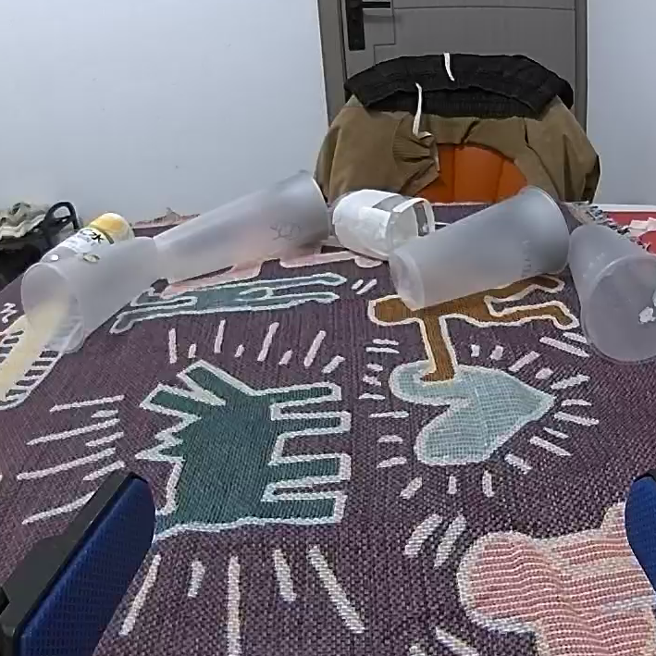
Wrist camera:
Prompt: Suppose the frosted tumbler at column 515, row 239 moved straight down the image without any sideways drift. Would it end up in the right half of the frame?
Response: Yes

Prompt: If the frosted tumbler were turned to face the frosted translucent cup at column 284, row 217, would it be facing to the left or right in the photo?
Response: Left

